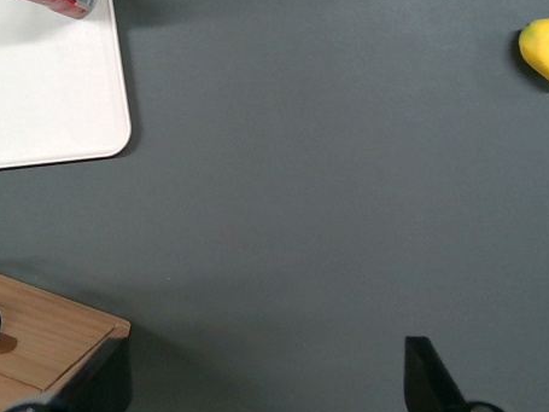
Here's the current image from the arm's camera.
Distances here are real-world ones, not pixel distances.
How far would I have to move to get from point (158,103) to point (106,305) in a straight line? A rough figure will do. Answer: Around 26cm.
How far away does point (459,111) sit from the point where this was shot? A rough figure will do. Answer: Around 53cm.
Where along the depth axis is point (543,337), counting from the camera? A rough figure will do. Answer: Around 56cm.
